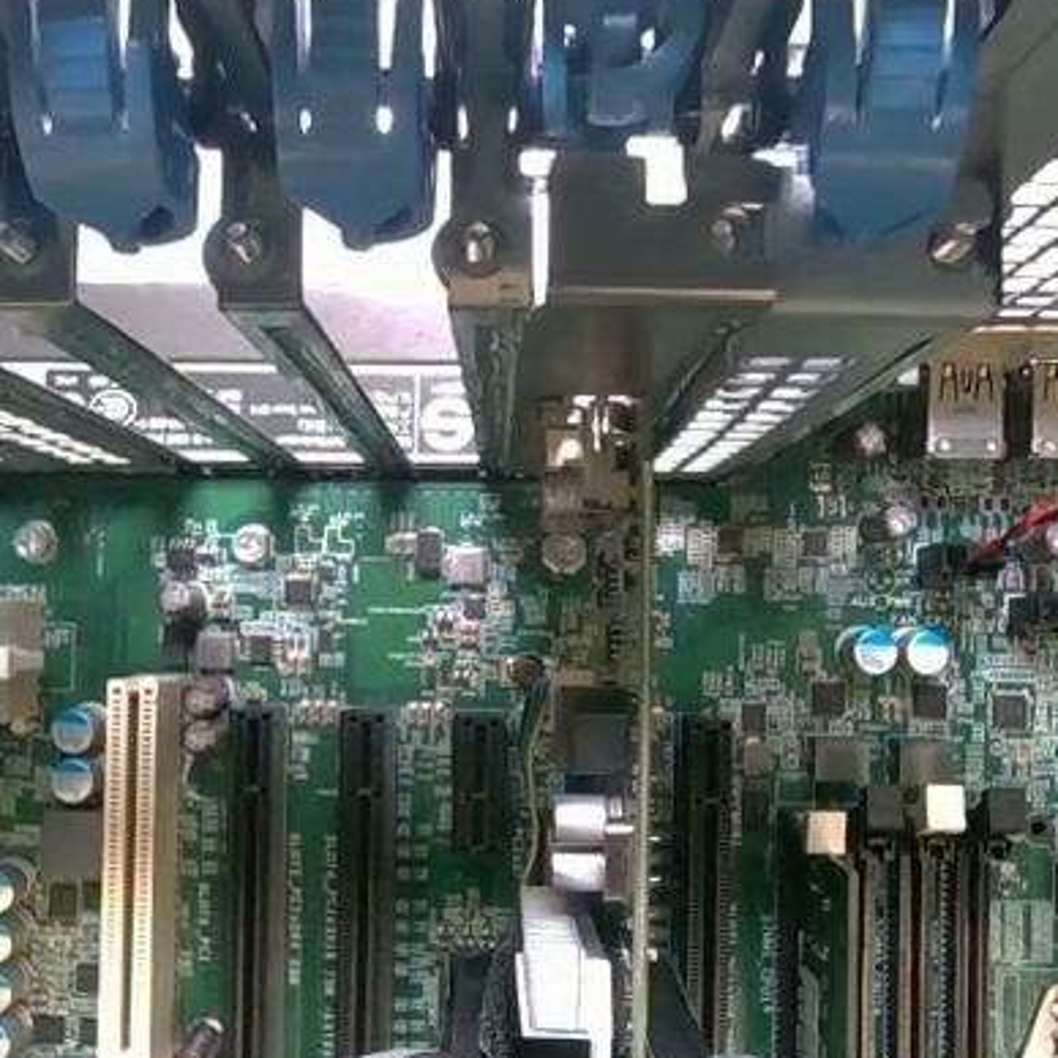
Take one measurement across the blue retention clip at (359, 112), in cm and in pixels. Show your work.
Physical span ~ 1.2 cm
Edge pixels: (275, 119), (430, 108)
Span in the image = sqrt((430 - 275)**2 + (119 - 108)**2) = 155 px
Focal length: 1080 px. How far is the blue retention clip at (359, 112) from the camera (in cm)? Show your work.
Distance from the camera = focal length * physical span / span in the image = 1080 * 1.2 / 155 = 8.4 cm
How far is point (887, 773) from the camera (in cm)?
19.8
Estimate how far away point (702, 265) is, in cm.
9.2
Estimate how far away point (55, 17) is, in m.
0.078
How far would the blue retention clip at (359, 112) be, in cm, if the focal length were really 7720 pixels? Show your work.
Distance from the camera = focal length * physical span / span in the image = 7720 * 1.2 / 155 = 59.8 cm
